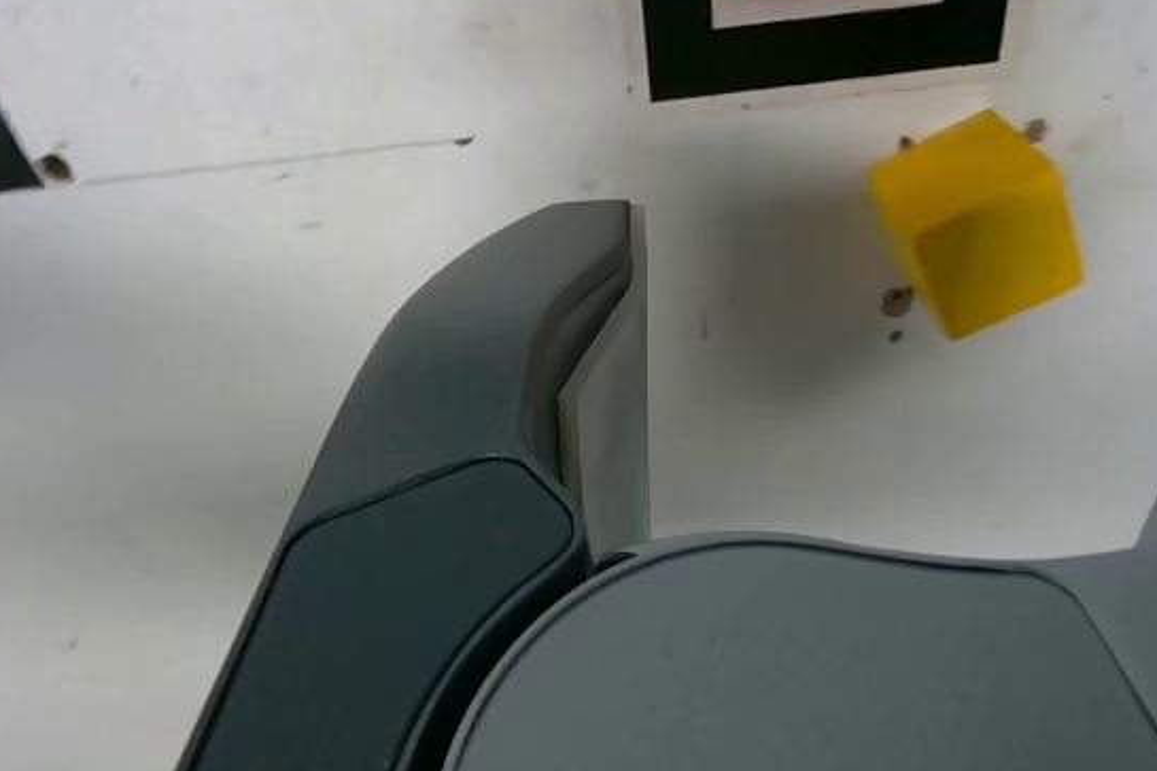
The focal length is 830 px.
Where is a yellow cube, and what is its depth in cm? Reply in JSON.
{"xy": [973, 202], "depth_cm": 20.1}
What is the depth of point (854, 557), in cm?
6.2
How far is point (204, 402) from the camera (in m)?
0.275
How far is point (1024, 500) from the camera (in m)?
0.327
